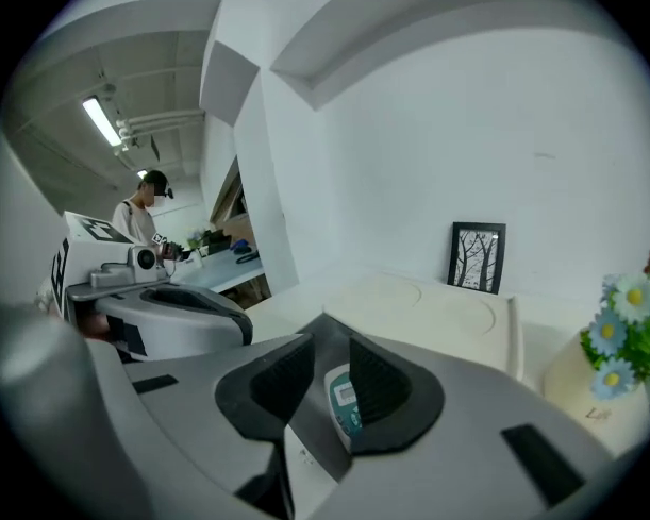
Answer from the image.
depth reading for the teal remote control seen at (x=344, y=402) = 14.4 centimetres.
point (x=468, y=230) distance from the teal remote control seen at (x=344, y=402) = 37.8 centimetres.
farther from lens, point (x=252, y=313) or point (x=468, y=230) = Point (x=252, y=313).
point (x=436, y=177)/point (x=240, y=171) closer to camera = Point (x=436, y=177).
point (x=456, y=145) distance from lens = 23.1 centimetres.
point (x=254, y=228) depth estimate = 72.4 centimetres.
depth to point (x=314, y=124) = 46.6 centimetres.
